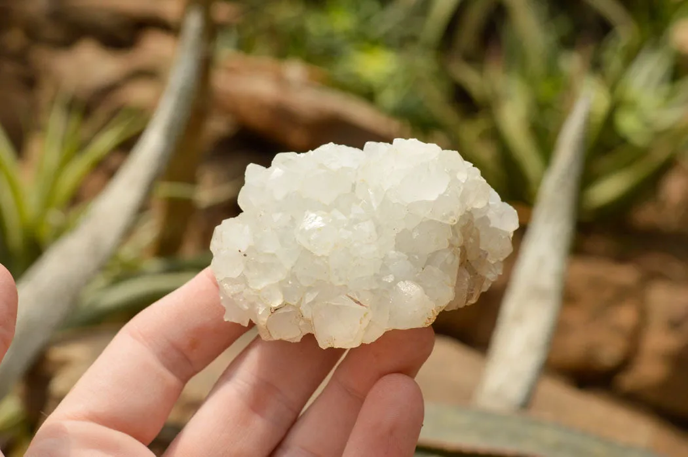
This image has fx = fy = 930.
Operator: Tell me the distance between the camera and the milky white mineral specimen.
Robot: Approx. 9 inches
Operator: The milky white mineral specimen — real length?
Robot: Approx. 3 inches
